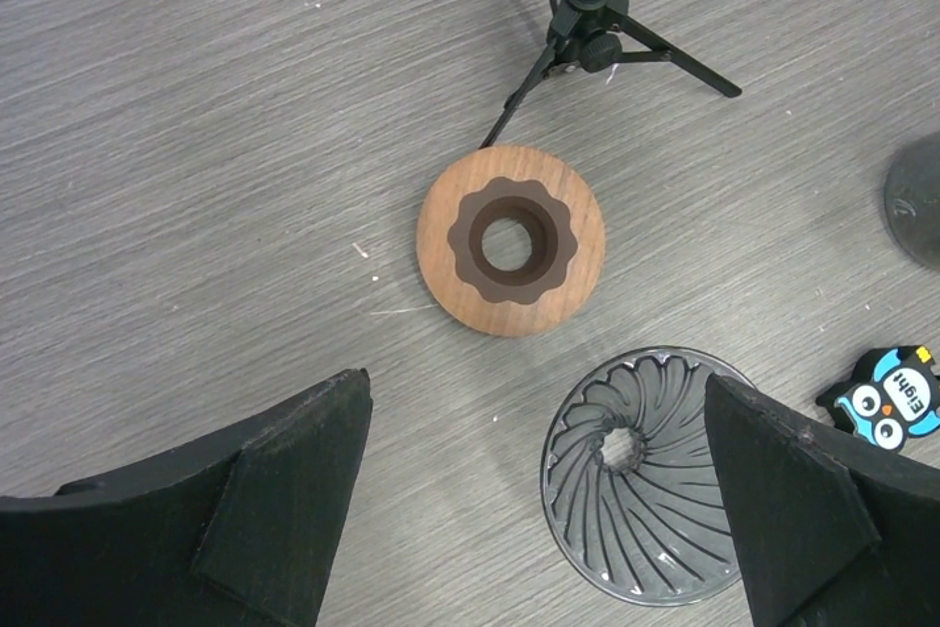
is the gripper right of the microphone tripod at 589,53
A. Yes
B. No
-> B
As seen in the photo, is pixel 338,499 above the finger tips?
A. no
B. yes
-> A
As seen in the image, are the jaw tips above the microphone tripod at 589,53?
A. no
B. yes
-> A
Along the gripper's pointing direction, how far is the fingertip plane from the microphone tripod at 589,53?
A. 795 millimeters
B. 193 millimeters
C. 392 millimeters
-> B
